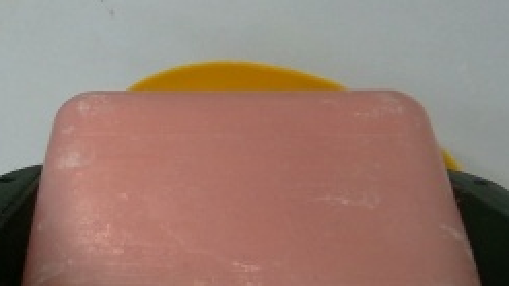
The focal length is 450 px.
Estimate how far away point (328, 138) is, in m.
0.08
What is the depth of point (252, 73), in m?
0.15
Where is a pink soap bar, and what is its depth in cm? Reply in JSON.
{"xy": [250, 247], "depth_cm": 7.0}
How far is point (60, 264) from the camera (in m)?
0.07
